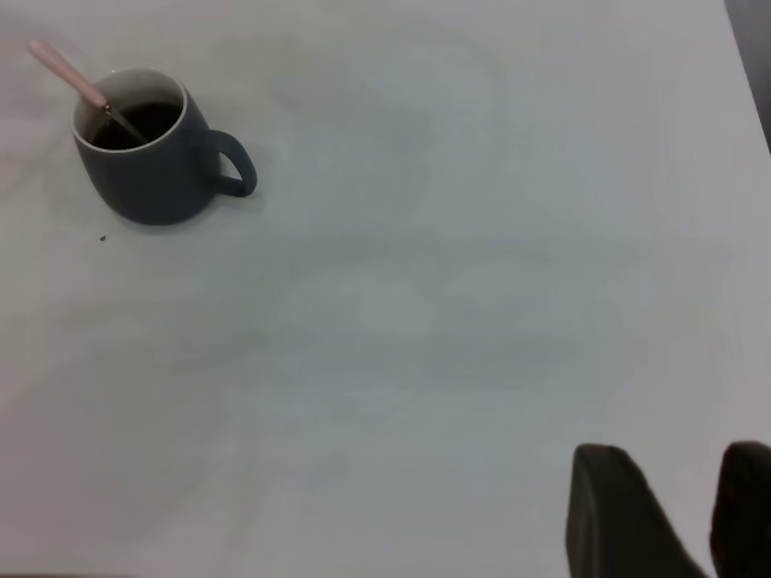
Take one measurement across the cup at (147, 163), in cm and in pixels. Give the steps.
Physical size ~ 9.6 cm
Endpoints: (107, 204), (199, 112)
Size in pixels = sqrt((199 - 107)**2 + (204 - 112)**2) = 130 px
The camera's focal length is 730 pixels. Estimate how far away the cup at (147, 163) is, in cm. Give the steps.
Depth = focal length * physical size / size in pixels = 730 * 9.6 / 130 = 53.9 cm
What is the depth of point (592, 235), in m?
0.56
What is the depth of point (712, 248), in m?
0.55
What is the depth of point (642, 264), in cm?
54.6
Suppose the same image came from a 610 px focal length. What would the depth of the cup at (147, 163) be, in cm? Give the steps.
Depth = focal length * physical size / size in pixels = 610 * 9.6 / 130 = 45.0 cm
